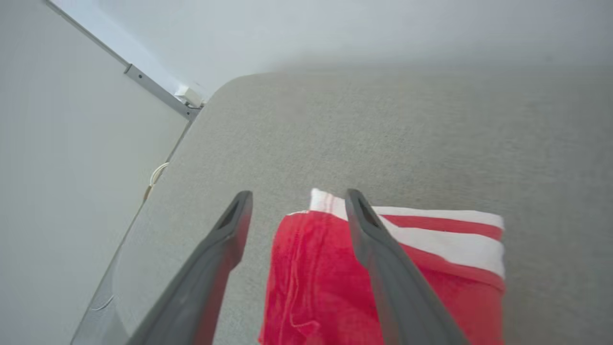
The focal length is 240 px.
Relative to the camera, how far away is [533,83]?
203mm

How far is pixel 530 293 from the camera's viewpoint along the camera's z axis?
14.5 cm

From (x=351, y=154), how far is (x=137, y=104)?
0.962m

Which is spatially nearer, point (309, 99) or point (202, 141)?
point (309, 99)

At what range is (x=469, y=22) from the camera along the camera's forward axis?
12.66 inches

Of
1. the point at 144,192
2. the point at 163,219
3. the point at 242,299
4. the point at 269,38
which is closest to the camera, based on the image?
the point at 242,299

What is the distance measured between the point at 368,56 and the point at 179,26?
489mm

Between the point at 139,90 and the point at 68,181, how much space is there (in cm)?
40.1

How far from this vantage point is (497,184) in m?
0.179

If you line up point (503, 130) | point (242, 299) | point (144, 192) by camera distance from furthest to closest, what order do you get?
1. point (144, 192)
2. point (242, 299)
3. point (503, 130)

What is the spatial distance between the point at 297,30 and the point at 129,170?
0.810 meters

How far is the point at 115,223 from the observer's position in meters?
0.856

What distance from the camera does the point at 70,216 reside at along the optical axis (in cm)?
72.2

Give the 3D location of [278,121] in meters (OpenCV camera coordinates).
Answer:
(-0.044, -0.103, 0.346)

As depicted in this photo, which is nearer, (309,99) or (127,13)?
(309,99)

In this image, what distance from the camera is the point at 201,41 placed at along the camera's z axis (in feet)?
1.973

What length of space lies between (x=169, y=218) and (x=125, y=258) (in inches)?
6.27

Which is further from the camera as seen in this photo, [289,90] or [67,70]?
[67,70]

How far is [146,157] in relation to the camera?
90.8 centimetres

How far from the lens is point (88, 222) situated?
2.554 feet

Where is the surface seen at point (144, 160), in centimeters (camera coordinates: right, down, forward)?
(-63.9, -11.8, 90.4)

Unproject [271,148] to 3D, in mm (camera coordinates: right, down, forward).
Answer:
(-50, -59, 325)

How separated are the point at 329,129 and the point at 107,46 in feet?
3.294
